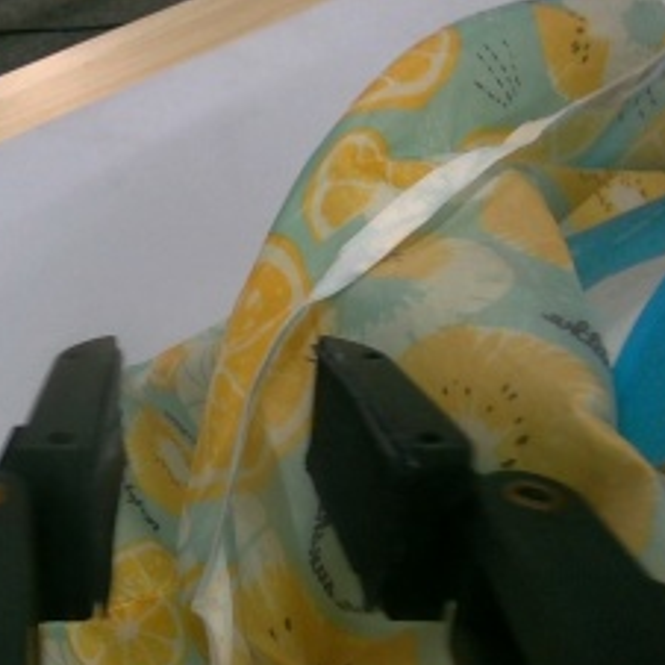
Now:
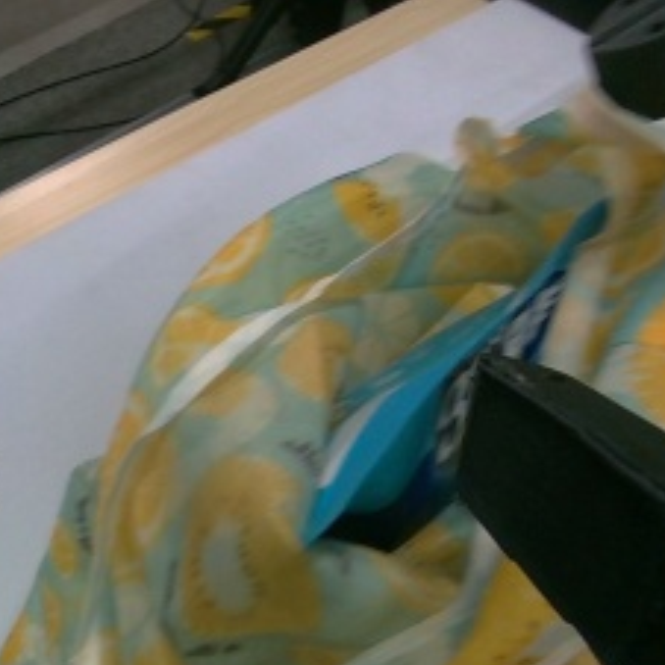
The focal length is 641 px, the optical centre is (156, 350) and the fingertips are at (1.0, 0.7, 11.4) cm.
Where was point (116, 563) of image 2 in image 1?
[240, 472]
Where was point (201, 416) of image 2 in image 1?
[385, 279]
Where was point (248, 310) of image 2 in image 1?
[427, 153]
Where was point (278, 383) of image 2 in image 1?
[494, 246]
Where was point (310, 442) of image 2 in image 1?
[584, 321]
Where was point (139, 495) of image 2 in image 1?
[280, 385]
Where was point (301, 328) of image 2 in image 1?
[503, 183]
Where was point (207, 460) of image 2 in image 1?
[412, 333]
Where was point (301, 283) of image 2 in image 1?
[483, 133]
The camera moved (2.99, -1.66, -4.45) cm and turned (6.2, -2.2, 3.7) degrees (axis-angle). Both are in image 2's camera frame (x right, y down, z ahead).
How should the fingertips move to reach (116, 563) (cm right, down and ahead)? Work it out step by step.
In image 1: (240, 472)
Lens distortion: small
Corrected for the turn = (240, 472) rotated by (-6.2, 2.2, -3.7) degrees = (278, 540)
Parallax in x = 278 - 116 = 162 px
Pixels from centre = 278 - 156 = 122 px
Depth = (focal length * move right - pixels from centre * move ahead) / parallax = (641 * 2.99 - 122 * (-4.45)) / 162 = (1916.59 - (-542.9)) / 162 = 2459.49 / 162 = 15.2 cm
Right of the camera = (x - centre x) * depth / focal length = (116 - 156) * 15.2 / 641 = -0.9 cm
Down from the camera = (y - centre y) * depth / focal length = (563 - 350) * 15.2 / 641 = 5.1 cm
Offset = (right, down, depth) - fingertips = (-0.9, 5.1, 15.2) - (1.0, 0.7, 11.4) = (-1.9, 4.4, 3.8) cm
Would the fingertips close on that exact spot? no
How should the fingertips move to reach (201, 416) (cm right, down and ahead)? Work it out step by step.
In image 1: (385, 279)
Lens distortion: small
Corrected for the turn = (385, 279) rotated by (-6.2, 2.2, -3.7) degrees = (408, 333)
Parallax in x = 408 - 201 = 207 px
Pixels from centre = 408 - 156 = 252 px
Depth = (focal length * move right - pixels from centre * move ahead) / parallax = (641 * 2.99 - 252 * (-4.45)) / 207 = (1916.59 - (-1121.4)) / 207 = 3037.99 / 207 = 14.7 cm
Right of the camera = (x - centre x) * depth / focal length = (201 - 156) * 14.7 / 641 = 1.0 cm
Down from the camera = (y - centre y) * depth / focal length = (416 - 350) * 14.7 / 641 = 1.5 cm
Offset = (right, down, depth) - fingertips = (1.0, 1.5, 14.7) - (1.0, 0.7, 11.4) = (0.0, 0.8, 3.3) cm
Would the fingertips close on that exact spot? no
